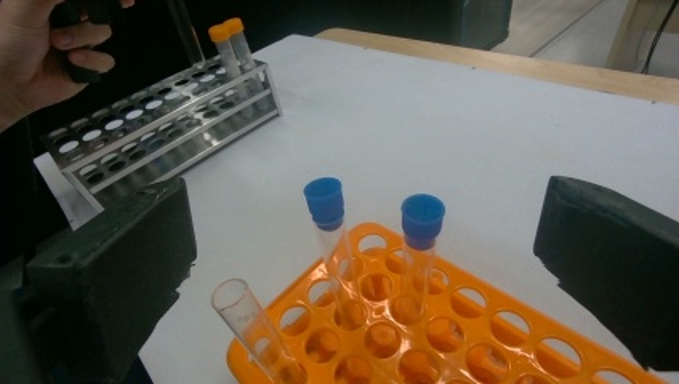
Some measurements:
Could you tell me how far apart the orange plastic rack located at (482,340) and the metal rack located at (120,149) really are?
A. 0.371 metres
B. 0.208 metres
A
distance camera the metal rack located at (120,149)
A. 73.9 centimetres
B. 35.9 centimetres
B
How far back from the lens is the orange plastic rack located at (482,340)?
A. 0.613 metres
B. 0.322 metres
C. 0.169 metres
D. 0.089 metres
C
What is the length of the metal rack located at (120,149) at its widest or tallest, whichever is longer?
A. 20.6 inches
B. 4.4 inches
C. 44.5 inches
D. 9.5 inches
D
